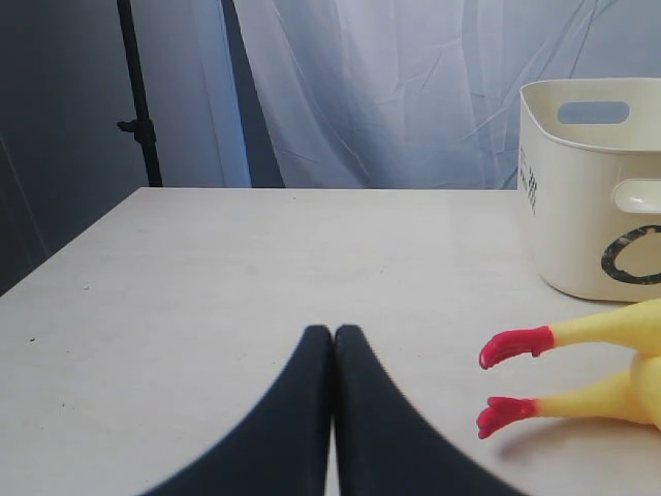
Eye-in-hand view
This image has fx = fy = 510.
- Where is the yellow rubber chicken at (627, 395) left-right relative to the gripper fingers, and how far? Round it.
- Right by 18cm.
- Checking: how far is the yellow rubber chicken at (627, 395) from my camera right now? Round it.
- About 32cm.
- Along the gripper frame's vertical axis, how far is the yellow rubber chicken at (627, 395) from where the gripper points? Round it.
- Down by 14cm.
